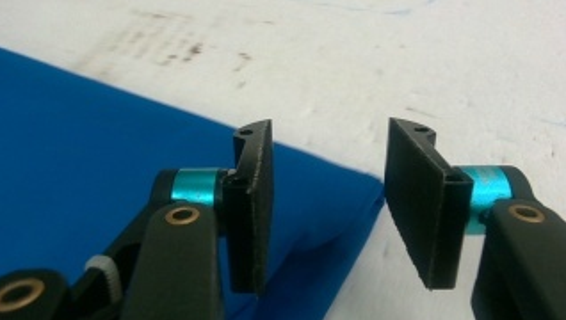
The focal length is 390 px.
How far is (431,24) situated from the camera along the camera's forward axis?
204mm

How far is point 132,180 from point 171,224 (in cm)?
11.5

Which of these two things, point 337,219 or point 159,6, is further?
point 159,6

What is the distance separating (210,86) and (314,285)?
0.118 meters

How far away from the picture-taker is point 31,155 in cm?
19.4

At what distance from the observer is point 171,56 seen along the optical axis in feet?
0.733

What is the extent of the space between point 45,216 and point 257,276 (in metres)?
0.131

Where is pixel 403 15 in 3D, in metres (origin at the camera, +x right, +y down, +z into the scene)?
(0.067, -0.081, 0.212)

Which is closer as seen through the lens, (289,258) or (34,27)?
(289,258)

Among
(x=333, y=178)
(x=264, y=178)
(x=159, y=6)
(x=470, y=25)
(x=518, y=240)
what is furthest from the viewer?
(x=159, y=6)

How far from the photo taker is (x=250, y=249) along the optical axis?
0.267ft

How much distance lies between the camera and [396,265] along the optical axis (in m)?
0.137

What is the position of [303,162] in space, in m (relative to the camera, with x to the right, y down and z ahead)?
(0.009, 0.001, 0.162)

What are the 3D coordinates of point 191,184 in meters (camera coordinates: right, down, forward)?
(-0.020, 0.005, 0.084)

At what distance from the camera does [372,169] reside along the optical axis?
0.160 metres

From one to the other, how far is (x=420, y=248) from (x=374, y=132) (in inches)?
3.47

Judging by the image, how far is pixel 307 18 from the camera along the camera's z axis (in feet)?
0.734

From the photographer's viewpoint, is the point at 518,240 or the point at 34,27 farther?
the point at 34,27

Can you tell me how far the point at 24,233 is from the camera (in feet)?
0.551

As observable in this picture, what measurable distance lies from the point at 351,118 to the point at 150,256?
132mm

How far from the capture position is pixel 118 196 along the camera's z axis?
0.169m

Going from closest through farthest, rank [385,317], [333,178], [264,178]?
[264,178] < [385,317] < [333,178]

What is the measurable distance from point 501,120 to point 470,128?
0.014 metres
